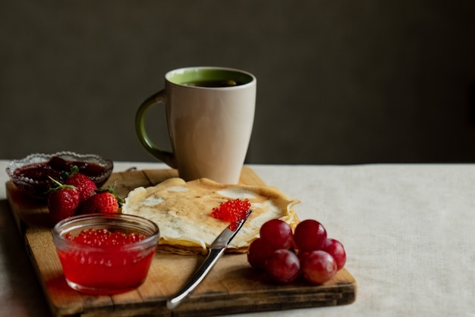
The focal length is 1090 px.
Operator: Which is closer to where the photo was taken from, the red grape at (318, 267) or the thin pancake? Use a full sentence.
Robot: Of the thin pancake and the red grape at (318, 267), the one nearer the lens is the red grape.
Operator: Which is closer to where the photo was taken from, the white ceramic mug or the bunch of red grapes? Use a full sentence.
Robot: Of the bunch of red grapes and the white ceramic mug, the one nearer the lens is the bunch of red grapes.
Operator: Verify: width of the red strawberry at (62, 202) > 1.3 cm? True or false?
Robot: true
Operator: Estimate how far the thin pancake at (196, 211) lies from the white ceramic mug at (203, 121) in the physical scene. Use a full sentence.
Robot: The actual distance between the white ceramic mug at (203, 121) and the thin pancake at (196, 211) is close to 13.3 cm.
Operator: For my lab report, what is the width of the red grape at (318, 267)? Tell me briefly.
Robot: The red grape at (318, 267) is roughly 2.5 cm across.
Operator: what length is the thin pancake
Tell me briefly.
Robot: Lengthwise, the thin pancake comes in at around 15.4 cm.
